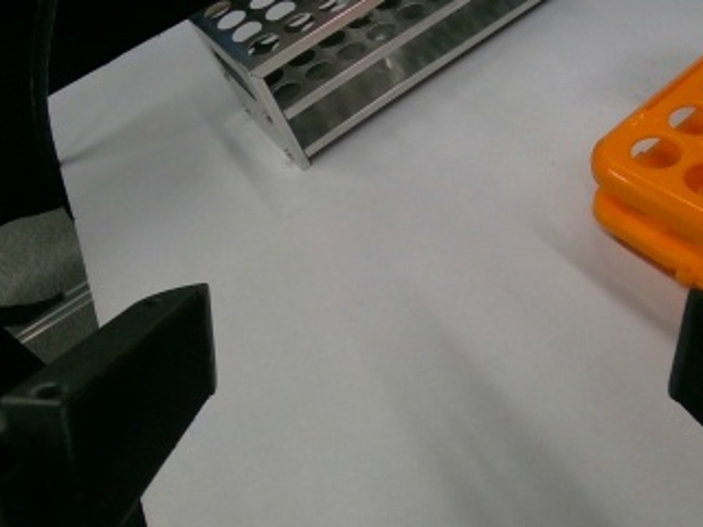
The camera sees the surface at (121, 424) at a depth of 6.9 cm.
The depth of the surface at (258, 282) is 26.9 cm.
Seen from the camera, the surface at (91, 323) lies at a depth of 128.7 cm.
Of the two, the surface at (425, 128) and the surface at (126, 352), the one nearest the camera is the surface at (126, 352).
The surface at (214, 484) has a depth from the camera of 21.0 cm.
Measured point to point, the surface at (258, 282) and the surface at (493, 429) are 14.7 cm apart.
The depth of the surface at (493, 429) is 18.3 cm.
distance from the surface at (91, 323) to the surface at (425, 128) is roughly 124.5 cm
